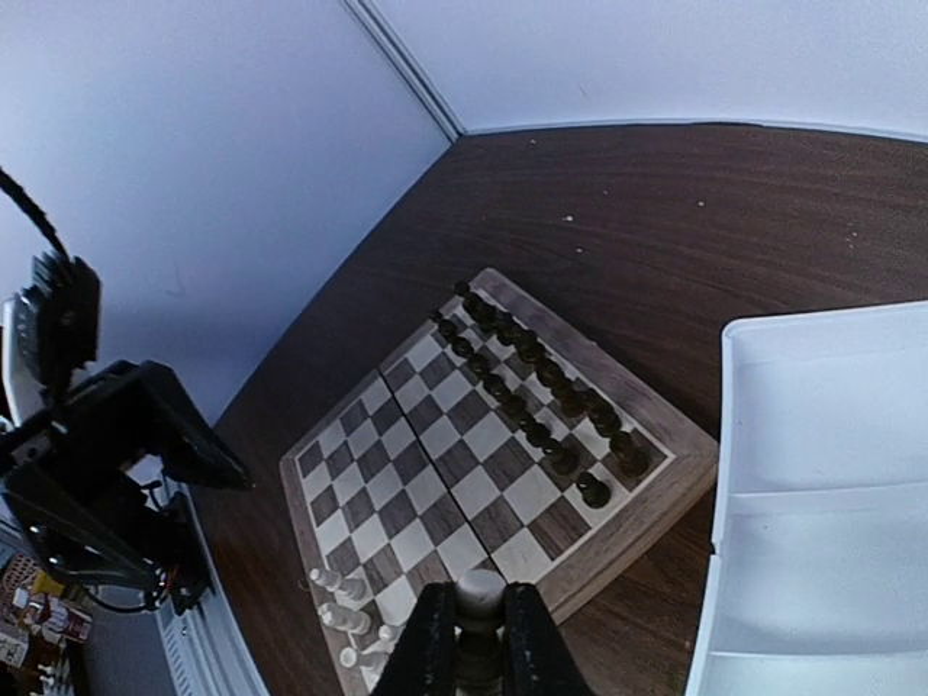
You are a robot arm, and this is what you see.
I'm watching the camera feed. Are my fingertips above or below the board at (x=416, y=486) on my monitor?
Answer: Below.
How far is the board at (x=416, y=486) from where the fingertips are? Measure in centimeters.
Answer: About 26.3 cm.
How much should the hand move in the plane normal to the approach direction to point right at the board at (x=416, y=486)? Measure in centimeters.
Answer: Left by 4.2 cm, down by 14.7 cm.
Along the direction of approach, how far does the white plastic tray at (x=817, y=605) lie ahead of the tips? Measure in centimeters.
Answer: About 5.1 cm.
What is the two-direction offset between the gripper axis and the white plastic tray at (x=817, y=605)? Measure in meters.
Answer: Right by 0.172 m, down by 0.106 m.
